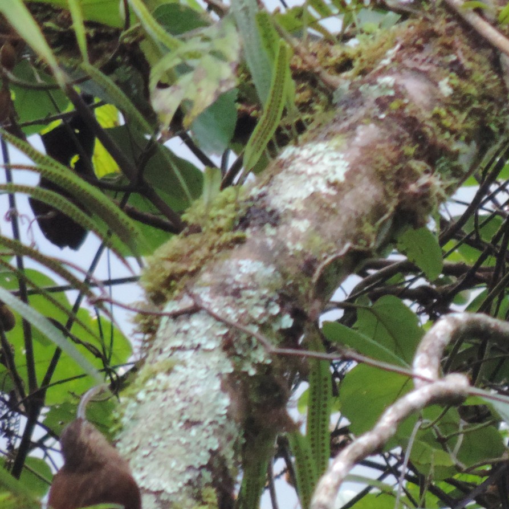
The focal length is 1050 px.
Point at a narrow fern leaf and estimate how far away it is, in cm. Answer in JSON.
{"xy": [318, 408], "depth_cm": 75.7}
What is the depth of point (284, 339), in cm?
68.8
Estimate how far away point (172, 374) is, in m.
0.634
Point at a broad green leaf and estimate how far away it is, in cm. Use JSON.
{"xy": [196, 72], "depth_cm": 72.3}
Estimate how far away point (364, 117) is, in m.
0.752
